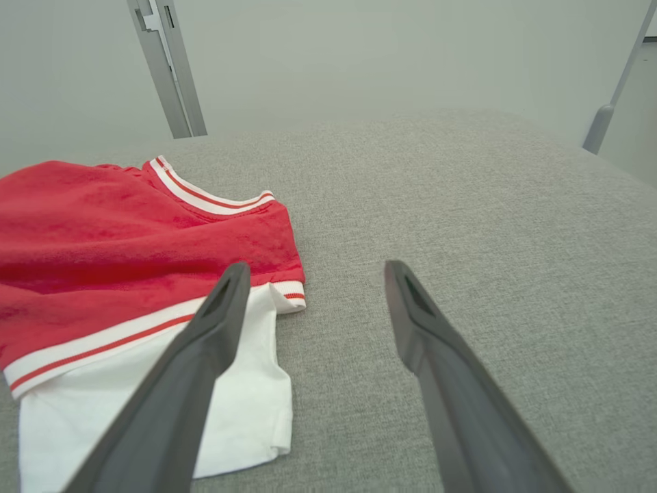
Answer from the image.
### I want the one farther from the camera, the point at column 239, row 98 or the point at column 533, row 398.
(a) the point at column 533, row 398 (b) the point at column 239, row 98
(b)

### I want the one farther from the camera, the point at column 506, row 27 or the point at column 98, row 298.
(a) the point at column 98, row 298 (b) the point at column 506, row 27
(b)

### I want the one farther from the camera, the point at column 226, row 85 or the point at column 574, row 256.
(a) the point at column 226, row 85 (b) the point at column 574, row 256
(a)

